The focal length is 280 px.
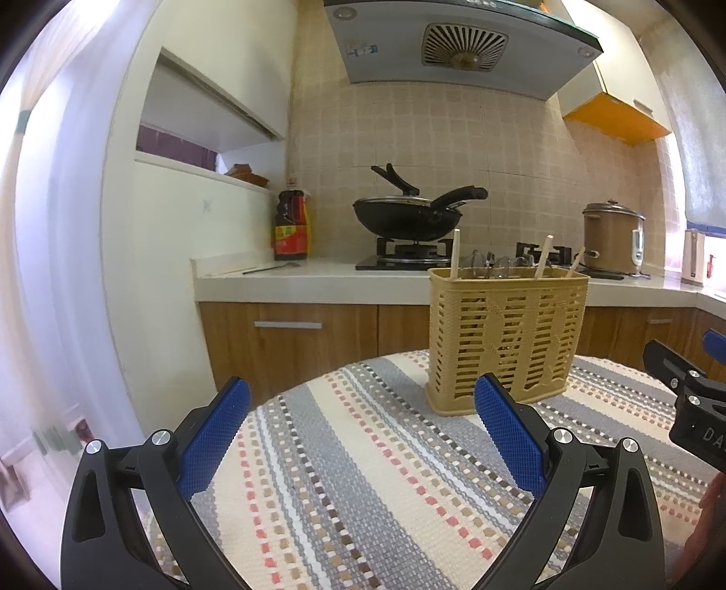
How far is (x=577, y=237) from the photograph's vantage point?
3.082 feet

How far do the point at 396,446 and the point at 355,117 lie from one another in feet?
3.71

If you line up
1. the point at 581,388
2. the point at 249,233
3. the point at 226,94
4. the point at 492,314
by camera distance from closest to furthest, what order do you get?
the point at 492,314 < the point at 581,388 < the point at 226,94 < the point at 249,233

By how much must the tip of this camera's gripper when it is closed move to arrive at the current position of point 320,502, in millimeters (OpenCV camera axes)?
(-31, 117, 38)

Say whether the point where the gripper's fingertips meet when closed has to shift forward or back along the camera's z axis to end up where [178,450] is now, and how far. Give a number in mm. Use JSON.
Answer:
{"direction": "back", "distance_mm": 71}

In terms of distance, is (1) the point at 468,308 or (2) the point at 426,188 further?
(2) the point at 426,188

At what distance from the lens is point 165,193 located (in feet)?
1.36

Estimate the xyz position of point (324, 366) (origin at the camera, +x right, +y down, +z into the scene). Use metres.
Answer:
(-0.078, 0.132, 0.551)

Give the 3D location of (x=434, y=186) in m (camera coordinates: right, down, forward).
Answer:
(0.274, -0.436, 0.983)

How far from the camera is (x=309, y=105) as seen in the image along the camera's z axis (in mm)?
950

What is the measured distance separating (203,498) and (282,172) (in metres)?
1.09

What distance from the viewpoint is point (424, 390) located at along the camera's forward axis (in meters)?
0.32

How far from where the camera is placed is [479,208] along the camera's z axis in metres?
0.98

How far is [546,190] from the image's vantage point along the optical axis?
0.92 metres

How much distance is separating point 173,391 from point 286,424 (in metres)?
0.35

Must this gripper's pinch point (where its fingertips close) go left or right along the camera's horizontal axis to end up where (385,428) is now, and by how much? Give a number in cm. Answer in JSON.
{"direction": "right", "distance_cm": 2.3}

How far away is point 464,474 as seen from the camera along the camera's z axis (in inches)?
7.34

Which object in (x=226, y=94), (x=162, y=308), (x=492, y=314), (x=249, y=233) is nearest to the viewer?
(x=492, y=314)

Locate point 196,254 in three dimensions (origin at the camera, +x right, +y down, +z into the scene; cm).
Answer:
(-36.9, -10.3, 53.5)

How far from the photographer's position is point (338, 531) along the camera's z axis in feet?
0.47

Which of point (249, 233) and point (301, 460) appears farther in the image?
point (249, 233)

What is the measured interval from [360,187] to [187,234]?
0.70 meters

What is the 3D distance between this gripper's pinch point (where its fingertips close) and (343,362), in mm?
425

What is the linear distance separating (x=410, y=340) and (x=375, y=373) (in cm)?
17.8

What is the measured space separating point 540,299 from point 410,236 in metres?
0.50

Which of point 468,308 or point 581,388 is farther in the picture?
point 581,388

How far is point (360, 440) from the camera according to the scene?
0.24 meters
